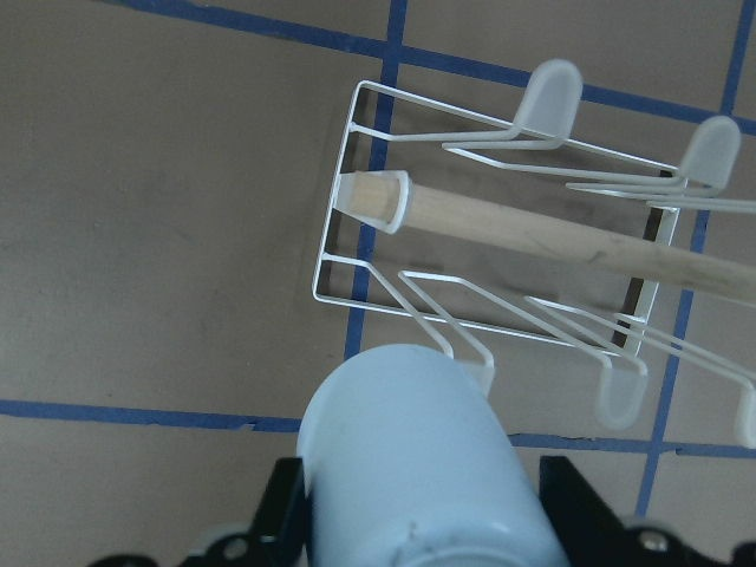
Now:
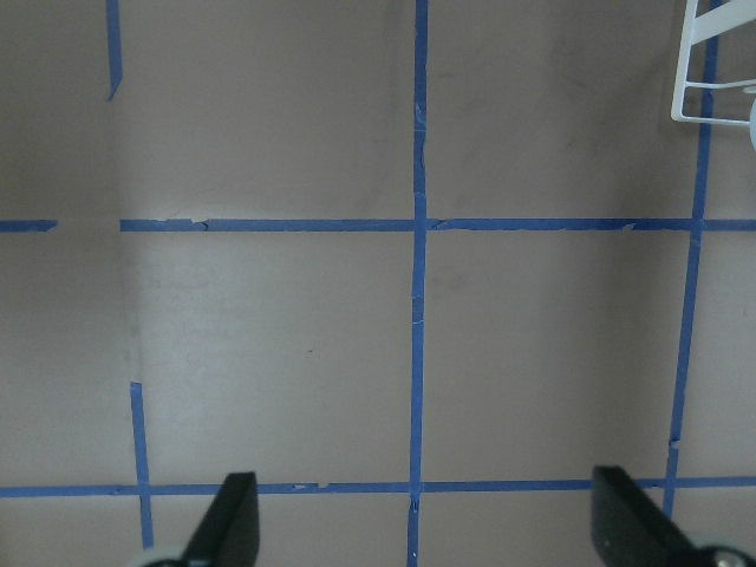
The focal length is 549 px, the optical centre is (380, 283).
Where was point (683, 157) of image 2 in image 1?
[326, 345]
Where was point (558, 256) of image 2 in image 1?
[146, 459]
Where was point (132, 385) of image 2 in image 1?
out of view
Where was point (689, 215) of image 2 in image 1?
hidden
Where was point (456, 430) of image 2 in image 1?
out of view
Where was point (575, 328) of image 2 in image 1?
[169, 552]
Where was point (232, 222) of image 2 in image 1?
out of view
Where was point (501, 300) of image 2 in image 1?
[60, 513]
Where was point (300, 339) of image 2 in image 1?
out of view
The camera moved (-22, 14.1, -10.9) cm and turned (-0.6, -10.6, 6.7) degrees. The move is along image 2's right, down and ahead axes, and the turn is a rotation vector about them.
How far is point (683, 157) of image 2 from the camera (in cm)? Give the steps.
Match in image 1: (326, 345)
Lens distortion: small
Corrected for the turn = (326, 345) rotated by (0.6, 10.6, -6.7) degrees = (435, 339)
Parallax in x = 435 - 683 = -248 px
Pixels from centre = 435 - 380 = 55 px
Depth = (focal length * move right - pixels from centre * move ahead) / parallax = (549 * (-22) - 55 * (-10.9)) / (-248) = (-12078 - (-599.5)) / (-248) = -11478.5 / (-248) = 46.3 cm
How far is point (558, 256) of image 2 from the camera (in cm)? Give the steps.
Match in image 1: (146, 459)
Lens distortion: small
Corrected for the turn = (146, 459) rotated by (0.6, 10.6, -6.7) degrees = (279, 462)
Parallax in x = 279 - 558 = -279 px
Pixels from centre = 279 - 380 = -101 px
Depth = (focal length * move right - pixels from centre * move ahead) / parallax = (549 * (-22) - (-101) * (-10.9)) / (-279) = (-12078 - 1100.9) / (-279) = -13178.9 / (-279) = 47.2 cm
